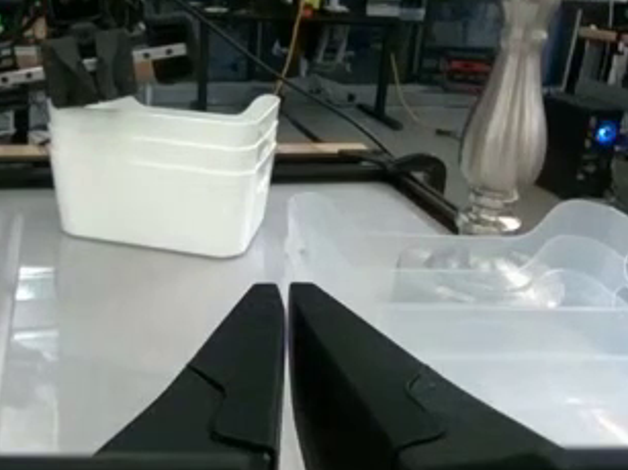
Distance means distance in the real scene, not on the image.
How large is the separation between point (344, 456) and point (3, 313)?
45.0 centimetres

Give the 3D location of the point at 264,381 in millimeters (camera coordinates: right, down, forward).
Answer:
(-6, 16, 73)

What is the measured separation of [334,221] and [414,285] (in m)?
0.186

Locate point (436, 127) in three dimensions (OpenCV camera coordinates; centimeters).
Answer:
(73.4, -66.0, 417.6)

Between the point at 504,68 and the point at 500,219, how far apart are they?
10.7cm

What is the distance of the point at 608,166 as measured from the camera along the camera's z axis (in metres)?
3.436

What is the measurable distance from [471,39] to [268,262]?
4682mm

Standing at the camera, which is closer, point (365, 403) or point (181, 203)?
point (365, 403)

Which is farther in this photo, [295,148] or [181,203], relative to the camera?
[295,148]

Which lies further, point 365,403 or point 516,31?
point 516,31

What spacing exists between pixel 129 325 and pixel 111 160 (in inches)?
6.50

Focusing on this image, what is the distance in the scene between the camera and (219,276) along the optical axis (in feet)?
1.828

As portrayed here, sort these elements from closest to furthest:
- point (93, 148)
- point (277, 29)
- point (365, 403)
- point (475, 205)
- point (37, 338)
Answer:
point (365, 403), point (37, 338), point (475, 205), point (93, 148), point (277, 29)

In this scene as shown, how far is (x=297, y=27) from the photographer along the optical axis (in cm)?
431.5

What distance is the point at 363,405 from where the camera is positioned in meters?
0.071

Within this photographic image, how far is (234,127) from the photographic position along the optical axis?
0.554 metres

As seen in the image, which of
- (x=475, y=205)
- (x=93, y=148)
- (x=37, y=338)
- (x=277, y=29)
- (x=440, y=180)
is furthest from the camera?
(x=277, y=29)

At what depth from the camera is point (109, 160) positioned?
1.842ft

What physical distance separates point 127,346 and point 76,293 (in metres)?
0.087

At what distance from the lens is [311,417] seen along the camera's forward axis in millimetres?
92

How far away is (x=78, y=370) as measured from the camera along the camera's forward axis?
0.413 m

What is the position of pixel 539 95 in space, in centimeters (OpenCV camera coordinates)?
(15.1, -9.6, 47.0)

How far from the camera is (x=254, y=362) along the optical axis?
78mm
